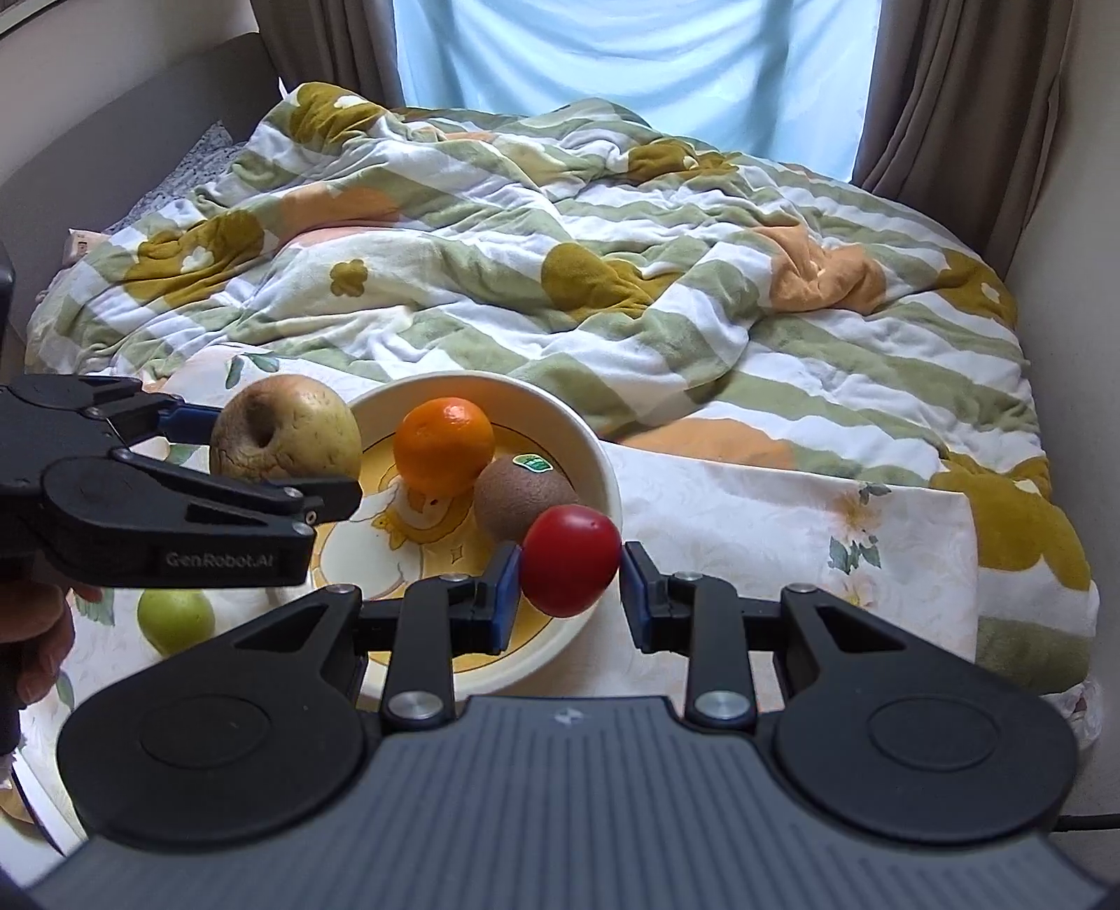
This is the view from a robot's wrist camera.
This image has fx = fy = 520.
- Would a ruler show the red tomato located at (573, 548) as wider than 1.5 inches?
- no
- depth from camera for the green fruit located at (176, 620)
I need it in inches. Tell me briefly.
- 8.1 inches.
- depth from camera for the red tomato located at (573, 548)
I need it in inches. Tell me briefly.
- Looks like 5.1 inches.
